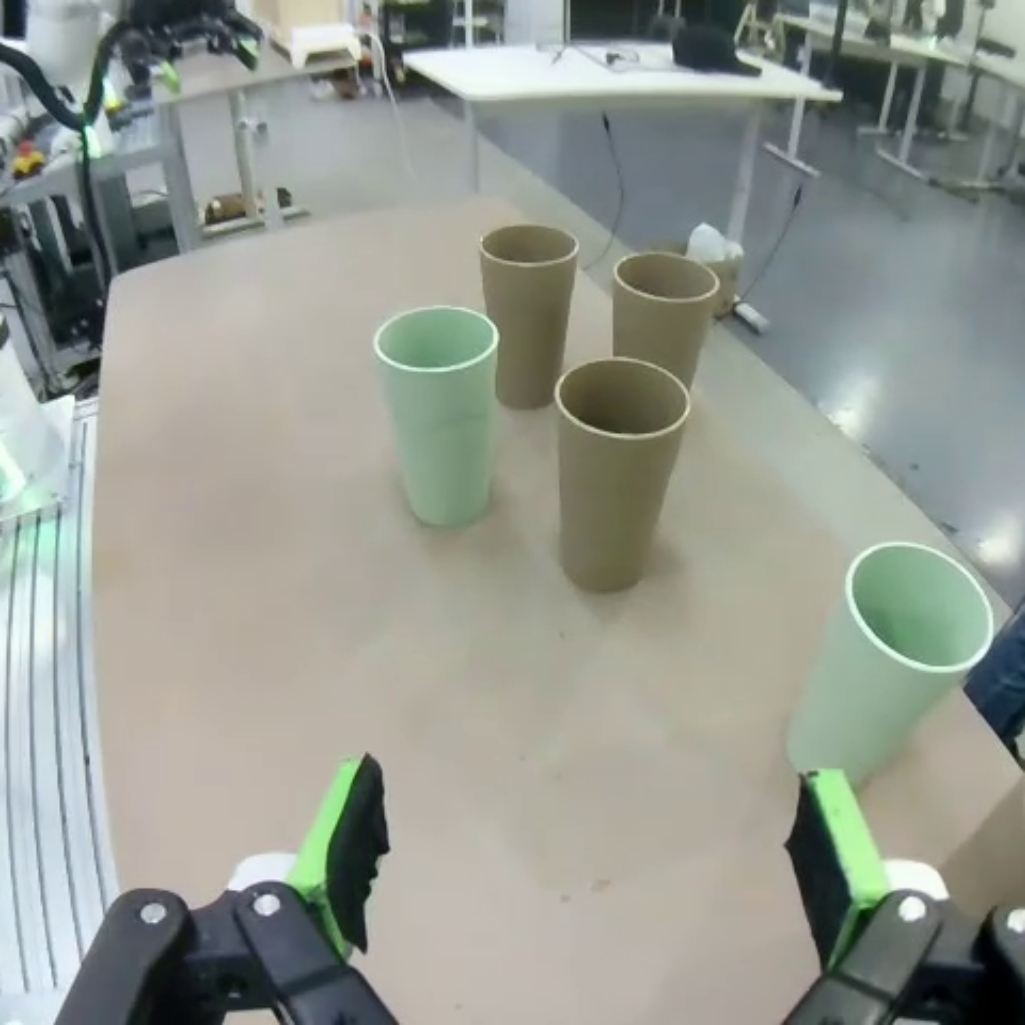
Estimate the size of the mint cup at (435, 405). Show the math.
Physical size ≈ 17.1 cm
Edge pixels: (435, 308), (435, 524)
Size in pixels = 524 - 308 = 216 px
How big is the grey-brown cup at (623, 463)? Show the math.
Physical size ≈ 16.8 cm
Edge pixels: (623, 359), (623, 588)
Size in pixels = 588 - 359 = 229 px
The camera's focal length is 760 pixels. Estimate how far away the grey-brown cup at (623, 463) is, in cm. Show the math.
Depth = focal length · physical size / size in pixels = 760 · 16.8 / 229 = 55.8 cm
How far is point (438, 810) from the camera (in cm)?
45.2
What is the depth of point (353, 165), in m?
3.771
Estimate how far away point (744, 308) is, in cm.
259.5
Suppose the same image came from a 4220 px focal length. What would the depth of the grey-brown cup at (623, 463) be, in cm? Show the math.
Depth = focal length · physical size / size in pixels = 4220 · 16.8 / 229 = 309.6 cm
